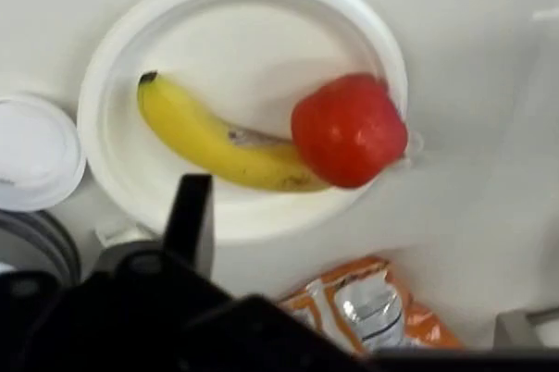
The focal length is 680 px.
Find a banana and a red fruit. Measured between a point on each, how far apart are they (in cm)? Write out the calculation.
Banana: pixel (247, 157), depth ≈ 46.0 cm
Red fruit: pixel (350, 136), depth ≈ 42.5 cm
Offset in the image plane ≈ 6.7 cm
Depth offset = 46.0 - 42.5 = 3.5 cm
Straight-line distance = √(offset in the image plane² + depth offset²) = √(6.7² + 3.5²) = 7.6 cm
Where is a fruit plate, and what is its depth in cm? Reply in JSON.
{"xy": [251, 30], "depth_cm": 44.5}
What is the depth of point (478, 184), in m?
0.556
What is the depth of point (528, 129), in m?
0.532
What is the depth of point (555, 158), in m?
0.553
